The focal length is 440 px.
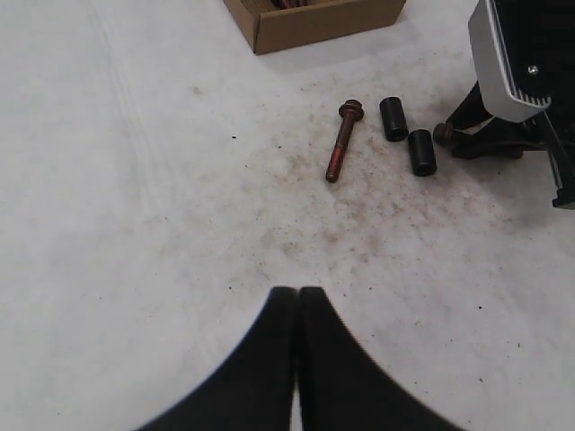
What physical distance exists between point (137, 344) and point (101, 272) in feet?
0.165

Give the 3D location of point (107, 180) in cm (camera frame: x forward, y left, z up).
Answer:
(30.4, 12.3, 1.1)

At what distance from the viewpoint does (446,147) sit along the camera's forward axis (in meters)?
0.366

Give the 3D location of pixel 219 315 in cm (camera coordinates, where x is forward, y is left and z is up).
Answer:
(26.9, 4.1, -7.2)

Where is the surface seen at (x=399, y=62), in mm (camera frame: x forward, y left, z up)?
(412, -103, 124)

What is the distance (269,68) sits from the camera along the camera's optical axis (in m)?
0.383

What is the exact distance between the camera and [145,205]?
0.299 metres

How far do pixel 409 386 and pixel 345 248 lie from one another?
0.093 m

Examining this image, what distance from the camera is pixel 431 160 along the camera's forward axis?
0.336m

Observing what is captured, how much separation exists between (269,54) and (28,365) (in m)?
0.291

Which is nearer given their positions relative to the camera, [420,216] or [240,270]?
[240,270]

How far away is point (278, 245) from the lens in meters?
0.298

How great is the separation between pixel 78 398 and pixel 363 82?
12.35 inches

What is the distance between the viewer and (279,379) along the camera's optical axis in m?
0.074

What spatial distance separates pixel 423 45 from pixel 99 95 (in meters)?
0.296

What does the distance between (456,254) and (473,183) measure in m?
0.068

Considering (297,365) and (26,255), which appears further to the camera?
(26,255)

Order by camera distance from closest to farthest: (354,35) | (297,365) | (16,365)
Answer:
1. (297,365)
2. (16,365)
3. (354,35)

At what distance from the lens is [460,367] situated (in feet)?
0.899

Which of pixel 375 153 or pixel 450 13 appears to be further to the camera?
pixel 450 13

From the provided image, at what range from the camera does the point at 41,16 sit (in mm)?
374

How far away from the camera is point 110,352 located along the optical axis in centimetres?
25.0

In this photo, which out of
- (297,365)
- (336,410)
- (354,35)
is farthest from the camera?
(354,35)
